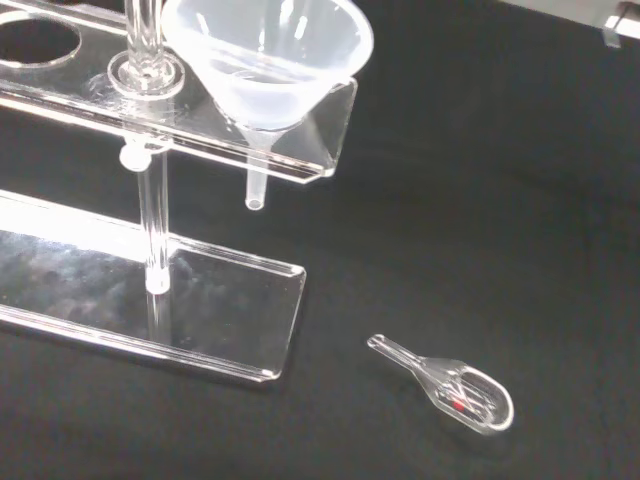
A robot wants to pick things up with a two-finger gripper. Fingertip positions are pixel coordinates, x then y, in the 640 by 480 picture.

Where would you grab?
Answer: [[425, 412], [447, 356]]

